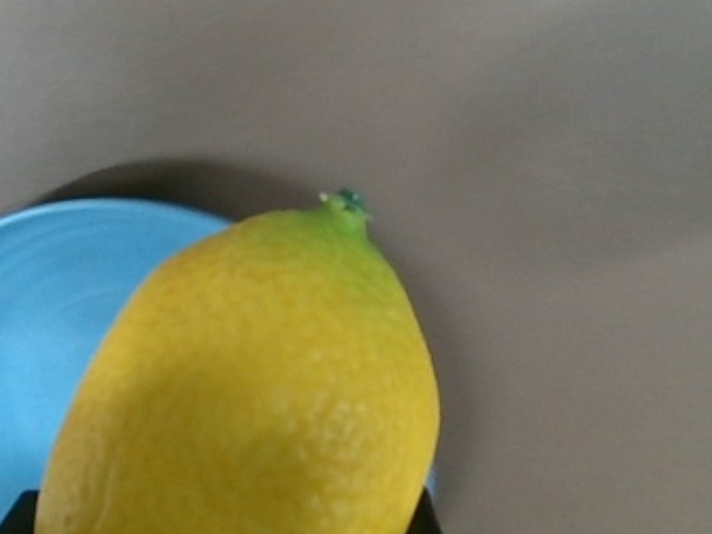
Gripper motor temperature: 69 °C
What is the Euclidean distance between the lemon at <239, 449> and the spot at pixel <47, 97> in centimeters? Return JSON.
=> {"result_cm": 18.4}
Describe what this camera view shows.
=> A yellow lemon with a greenish stem end fills much of the lower left, close to the camera. Behind it is a round blue dish or plate resting on a plain greyish-brown surface. Small dark parts, probably the gripper's fingertips, show at the bottom edge on either side of the lemon.
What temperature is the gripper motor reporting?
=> 69 °C
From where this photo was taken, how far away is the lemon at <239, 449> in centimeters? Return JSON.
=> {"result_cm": 11.8}
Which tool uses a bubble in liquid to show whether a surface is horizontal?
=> A spirit level
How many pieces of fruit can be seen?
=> There is one piece of fruit.
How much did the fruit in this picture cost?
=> The photo doesn't show what the fruit cost, so I can't tell.
